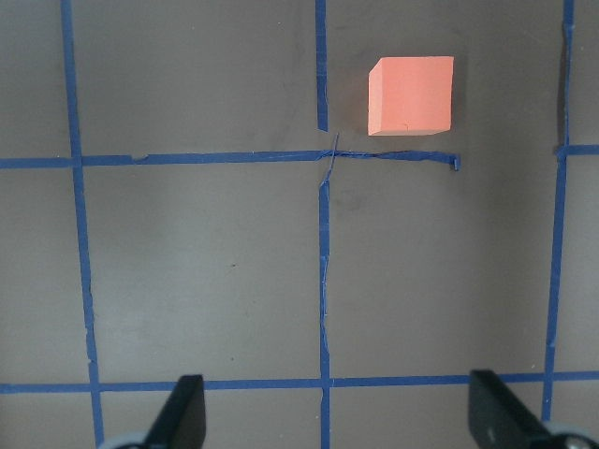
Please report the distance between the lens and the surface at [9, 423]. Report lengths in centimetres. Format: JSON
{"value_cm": 47.0}
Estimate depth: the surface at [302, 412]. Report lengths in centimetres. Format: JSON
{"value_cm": 46.8}
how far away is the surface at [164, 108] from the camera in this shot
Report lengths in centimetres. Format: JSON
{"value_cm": 42.5}
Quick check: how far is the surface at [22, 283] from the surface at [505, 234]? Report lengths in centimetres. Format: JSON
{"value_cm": 50.0}
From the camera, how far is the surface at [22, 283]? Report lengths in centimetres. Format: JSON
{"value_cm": 44.9}
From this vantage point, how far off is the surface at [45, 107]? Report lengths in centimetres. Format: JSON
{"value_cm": 42.5}
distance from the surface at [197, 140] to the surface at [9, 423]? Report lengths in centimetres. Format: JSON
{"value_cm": 37.2}
